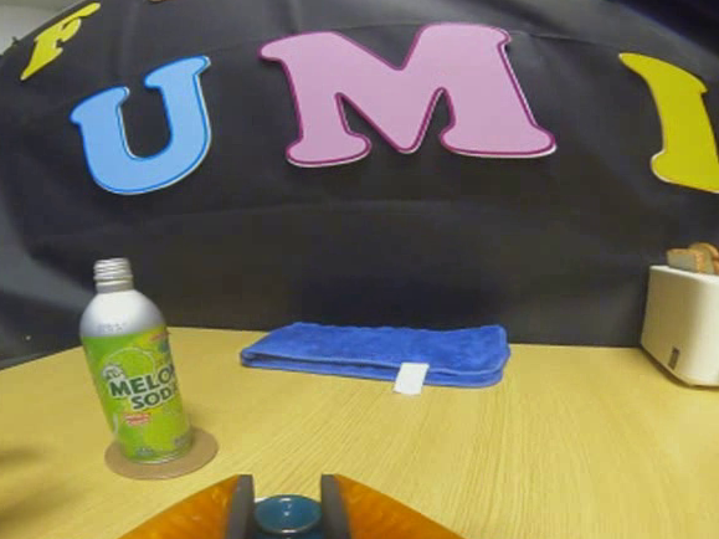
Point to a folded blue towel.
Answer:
(375, 353)

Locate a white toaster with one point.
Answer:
[700,324]

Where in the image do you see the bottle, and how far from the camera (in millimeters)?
(135,379), 212 millimeters

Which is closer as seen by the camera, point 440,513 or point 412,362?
point 440,513

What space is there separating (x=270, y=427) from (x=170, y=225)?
1.553ft

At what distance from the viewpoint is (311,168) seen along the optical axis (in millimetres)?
513

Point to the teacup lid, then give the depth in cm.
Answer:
(284, 535), 8.7 cm

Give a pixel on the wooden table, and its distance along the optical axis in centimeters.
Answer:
(542, 460), 22.2 centimeters

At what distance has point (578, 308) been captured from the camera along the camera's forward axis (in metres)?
0.471

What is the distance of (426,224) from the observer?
503 millimetres

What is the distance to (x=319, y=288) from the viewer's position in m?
0.586

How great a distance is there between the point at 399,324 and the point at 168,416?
39.7cm

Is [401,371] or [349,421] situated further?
[401,371]

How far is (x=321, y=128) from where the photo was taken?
0.485 m

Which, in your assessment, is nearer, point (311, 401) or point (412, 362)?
point (311, 401)

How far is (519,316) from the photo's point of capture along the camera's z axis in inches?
19.95

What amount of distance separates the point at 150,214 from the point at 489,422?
2.103 feet

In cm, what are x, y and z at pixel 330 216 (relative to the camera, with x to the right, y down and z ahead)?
(-3.8, -8.7, 53.4)

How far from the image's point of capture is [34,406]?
0.304m

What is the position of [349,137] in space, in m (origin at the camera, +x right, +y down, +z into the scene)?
(-0.003, -0.208, 0.482)

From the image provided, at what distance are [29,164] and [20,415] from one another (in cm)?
67.2

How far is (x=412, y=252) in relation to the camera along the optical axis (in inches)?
20.64
